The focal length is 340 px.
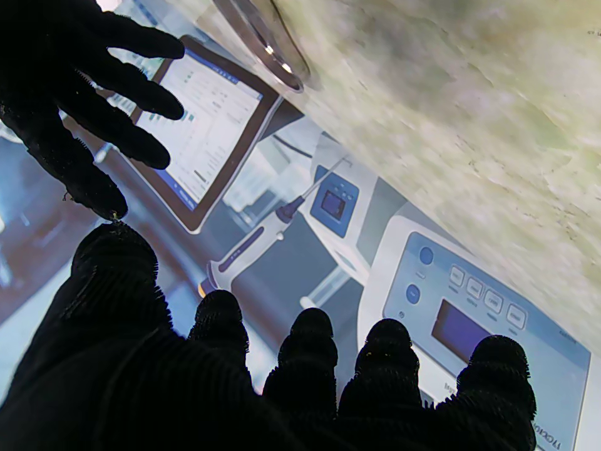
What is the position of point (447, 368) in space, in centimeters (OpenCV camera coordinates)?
(23.7, 23.0, 55.3)

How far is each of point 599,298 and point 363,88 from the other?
26.9 centimetres

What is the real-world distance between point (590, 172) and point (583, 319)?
238mm

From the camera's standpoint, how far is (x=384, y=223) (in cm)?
63.4

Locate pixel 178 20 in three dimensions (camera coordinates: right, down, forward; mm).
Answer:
(-321, -535, 884)

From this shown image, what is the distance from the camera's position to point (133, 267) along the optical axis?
80 mm

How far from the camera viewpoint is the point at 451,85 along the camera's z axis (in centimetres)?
21.8

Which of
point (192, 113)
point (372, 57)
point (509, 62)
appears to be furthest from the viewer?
point (192, 113)

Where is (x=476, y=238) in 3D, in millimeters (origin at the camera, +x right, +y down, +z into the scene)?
(208, 15, 408)

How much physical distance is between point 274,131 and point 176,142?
0.244 m

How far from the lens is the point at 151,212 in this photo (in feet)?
2.505

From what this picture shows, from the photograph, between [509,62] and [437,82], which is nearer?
[509,62]

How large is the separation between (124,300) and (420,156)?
320mm

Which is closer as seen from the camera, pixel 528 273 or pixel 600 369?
pixel 528 273

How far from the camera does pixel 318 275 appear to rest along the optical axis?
63.2cm

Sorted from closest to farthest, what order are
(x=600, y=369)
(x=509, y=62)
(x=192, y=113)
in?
(x=509, y=62), (x=600, y=369), (x=192, y=113)

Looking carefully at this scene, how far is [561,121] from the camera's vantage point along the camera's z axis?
0.172 m

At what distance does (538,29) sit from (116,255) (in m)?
0.180

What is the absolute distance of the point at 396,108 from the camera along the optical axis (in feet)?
0.979

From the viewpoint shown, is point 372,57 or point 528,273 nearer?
point 372,57

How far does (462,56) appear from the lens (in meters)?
0.189

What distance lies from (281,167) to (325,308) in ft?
0.986

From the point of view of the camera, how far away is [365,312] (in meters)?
0.597
